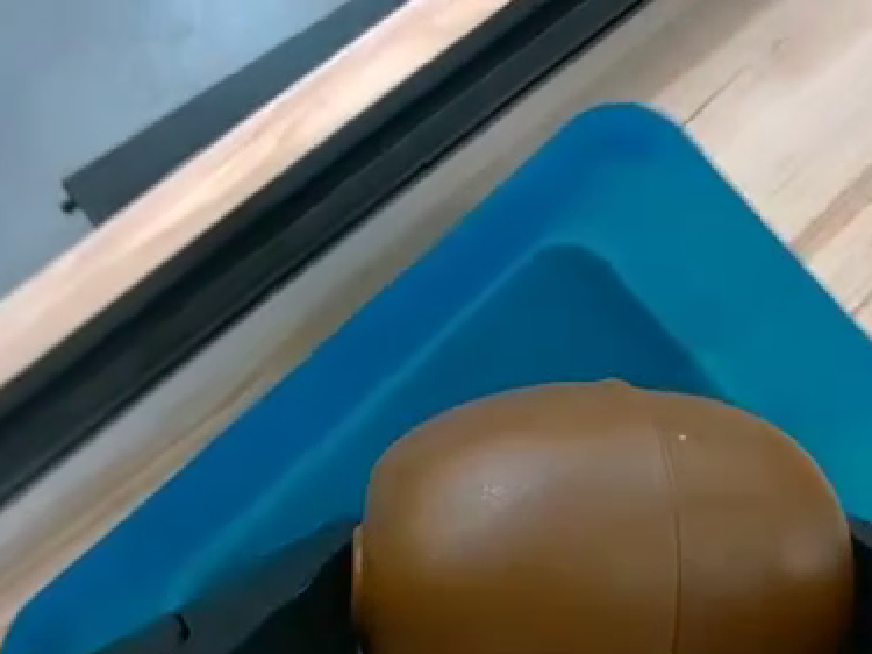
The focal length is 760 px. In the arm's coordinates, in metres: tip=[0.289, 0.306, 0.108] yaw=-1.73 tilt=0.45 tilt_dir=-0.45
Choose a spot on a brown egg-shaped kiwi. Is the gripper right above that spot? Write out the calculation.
Brown egg-shaped kiwi: at (603, 571)
Going straight down, the gripper lands at: (611, 556)
Offset right in the image ≈ -0.007 m
Offset up in the image ≈ 0.001 m
Image right, in the arm's axes = (cos(yaw), sin(yaw)) = (cos(-1.73), sin(-1.73)) = (-0.159, -0.987)
Image up, in the arm's axes = (-sin(yaw), cos(yaw)) = (0.987, -0.159)
Move = offset right × image right + offset up × image up = -0.007 × (-0.159, -0.987) + 0.001 × (0.987, -0.159) = (0.002, 0.007) m
New position = tip + move = (0.289, 0.306) + (0.002, 0.007) = (0.291, 0.313) m
Length of the move = √(0.002² + 0.007²) = 0.007 m
Lined up (within 0.02 m)? 0.007 < 0.02, so yes
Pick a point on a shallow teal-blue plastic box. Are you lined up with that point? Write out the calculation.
Shallow teal-blue plastic box: at (726, 303)
Going straight down, the gripper lands at: (611, 556)
Offset right in the image ≈ 0.051 m
Offset up in the image ≈ 0.059 m
Image right, in the arm's axes = (cos(yaw), sin(yaw)) = (cos(-1.73), sin(-1.73)) = (-0.159, -0.987)
Image up, in the arm's axes = (-sin(yaw), cos(yaw)) = (0.987, -0.159)
Move = offset right × image right + offset up × image up = 0.051 × (-0.159, -0.987) + 0.059 × (0.987, -0.159) = (0.050, -0.060) m
New position = tip + move = (0.289, 0.306) + (0.050, -0.060) = (0.339, 0.246) m
Length of the move = √(0.050² + (-0.060)²) = 0.078 m
Lined up (within 0.02 m)? 0.078 ≥ 0.02, so no
